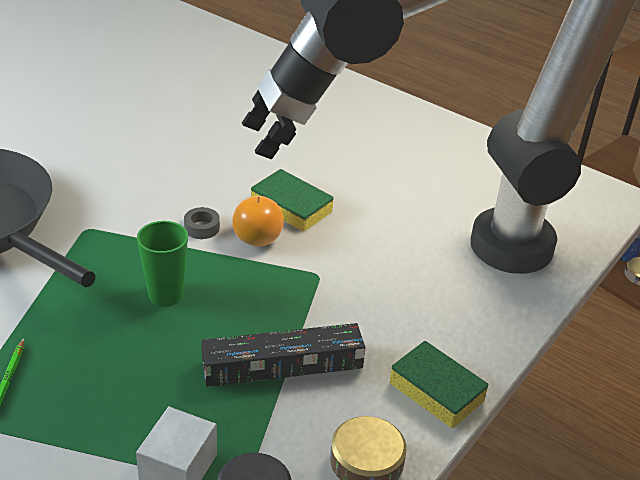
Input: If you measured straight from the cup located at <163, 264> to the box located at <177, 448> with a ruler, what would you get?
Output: 28 centimeters
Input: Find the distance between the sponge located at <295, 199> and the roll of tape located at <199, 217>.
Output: 14 centimeters
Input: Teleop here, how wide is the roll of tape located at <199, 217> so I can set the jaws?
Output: 5 centimeters
